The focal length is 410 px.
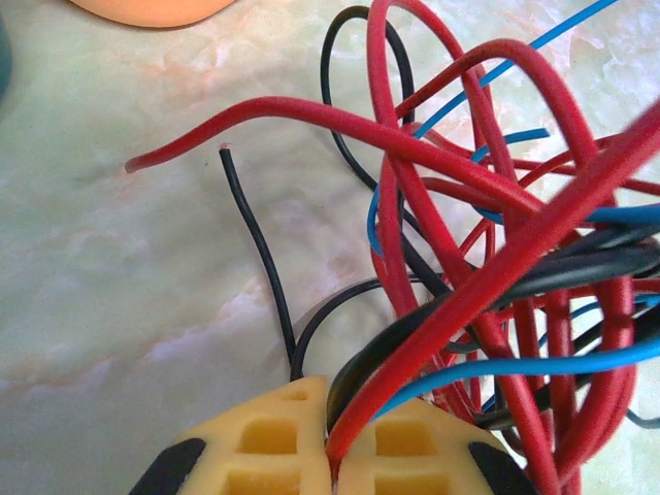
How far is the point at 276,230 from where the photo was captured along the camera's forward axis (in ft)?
0.469

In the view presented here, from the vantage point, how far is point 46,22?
0.149 meters

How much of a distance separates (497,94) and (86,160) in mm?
191

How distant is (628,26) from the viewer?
28.0 centimetres

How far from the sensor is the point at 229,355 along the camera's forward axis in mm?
122

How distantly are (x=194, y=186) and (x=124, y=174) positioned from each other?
0.023 metres

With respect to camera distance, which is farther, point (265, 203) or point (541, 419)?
point (265, 203)

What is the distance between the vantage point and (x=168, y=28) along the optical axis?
16.4cm

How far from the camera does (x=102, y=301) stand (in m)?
0.118

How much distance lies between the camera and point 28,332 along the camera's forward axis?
0.359 ft

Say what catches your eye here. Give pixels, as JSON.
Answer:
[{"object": "red strand", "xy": [464, 299]}]

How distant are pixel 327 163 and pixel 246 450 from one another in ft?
0.382

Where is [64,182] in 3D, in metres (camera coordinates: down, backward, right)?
(-0.021, -0.128, -0.085)

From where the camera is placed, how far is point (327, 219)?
15.0 centimetres

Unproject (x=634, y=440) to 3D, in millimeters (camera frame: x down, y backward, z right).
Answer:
(73, -151, 114)

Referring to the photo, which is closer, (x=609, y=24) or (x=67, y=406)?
(x=67, y=406)

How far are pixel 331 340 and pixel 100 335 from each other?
68mm

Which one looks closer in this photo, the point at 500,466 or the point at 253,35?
the point at 500,466
